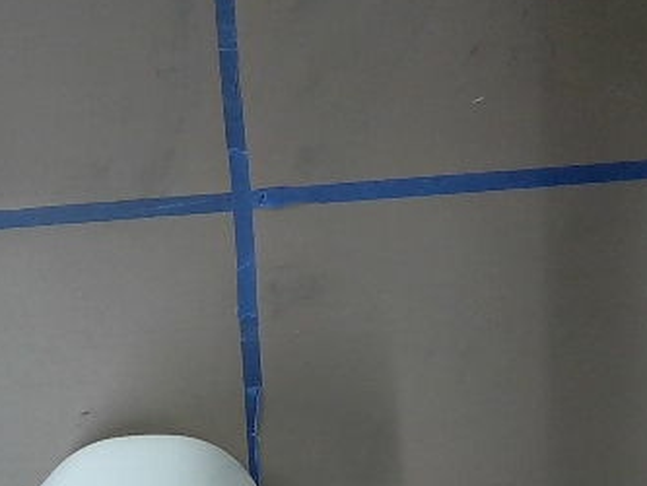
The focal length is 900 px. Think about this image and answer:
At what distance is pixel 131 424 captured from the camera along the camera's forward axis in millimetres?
478

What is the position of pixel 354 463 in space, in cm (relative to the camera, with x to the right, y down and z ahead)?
(1.7, 12.2, 49.1)

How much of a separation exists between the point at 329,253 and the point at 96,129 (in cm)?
13.7

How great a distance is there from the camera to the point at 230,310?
475mm

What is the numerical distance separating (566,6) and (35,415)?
0.348 m

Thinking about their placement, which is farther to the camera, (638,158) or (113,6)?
(638,158)

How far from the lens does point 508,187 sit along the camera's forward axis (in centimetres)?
48.1

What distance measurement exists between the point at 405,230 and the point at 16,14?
226 millimetres

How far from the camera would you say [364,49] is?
46.6cm

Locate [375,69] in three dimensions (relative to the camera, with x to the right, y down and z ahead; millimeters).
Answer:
(26, -88, 468)

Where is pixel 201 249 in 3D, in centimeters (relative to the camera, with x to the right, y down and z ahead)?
(-6.4, 0.4, 47.0)

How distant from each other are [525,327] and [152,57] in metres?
0.242

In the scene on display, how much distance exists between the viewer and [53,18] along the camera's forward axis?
1.477 ft

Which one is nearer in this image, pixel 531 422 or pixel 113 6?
pixel 113 6

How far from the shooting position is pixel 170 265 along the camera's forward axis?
0.470 m

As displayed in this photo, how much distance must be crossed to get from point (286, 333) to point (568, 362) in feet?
0.503

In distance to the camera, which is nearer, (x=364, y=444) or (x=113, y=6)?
(x=113, y=6)

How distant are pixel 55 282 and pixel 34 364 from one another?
4.7 cm

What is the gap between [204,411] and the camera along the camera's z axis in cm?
48.0

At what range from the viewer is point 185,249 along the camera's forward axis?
0.469m

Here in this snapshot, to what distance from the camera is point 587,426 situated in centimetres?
50.0
